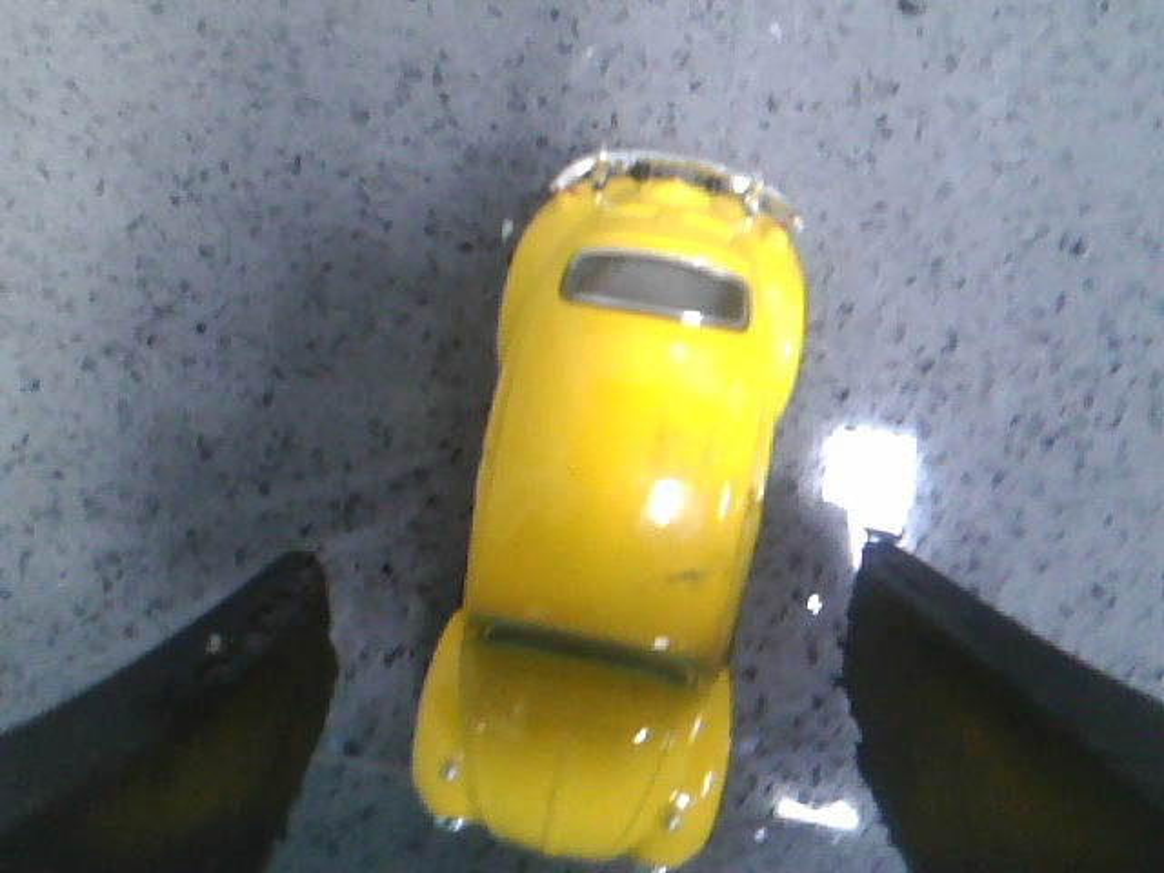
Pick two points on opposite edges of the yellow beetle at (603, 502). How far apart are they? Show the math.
Real size ≈ 3.9 cm
Edges: (476, 480), (756, 530)
Size in pixels = √((756 − 476)² + (530 − 480)²) = 284 px
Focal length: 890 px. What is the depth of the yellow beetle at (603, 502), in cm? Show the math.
Distance = focal length × real size / size in pixels = 890 × 3.9 / 284 = 12.2 cm
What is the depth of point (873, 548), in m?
0.122
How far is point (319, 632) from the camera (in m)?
0.111
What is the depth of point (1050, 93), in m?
0.146
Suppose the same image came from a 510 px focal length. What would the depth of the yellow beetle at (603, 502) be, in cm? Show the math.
Distance = focal length × real size / size in pixels = 510 × 3.9 / 284 = 7.0 cm
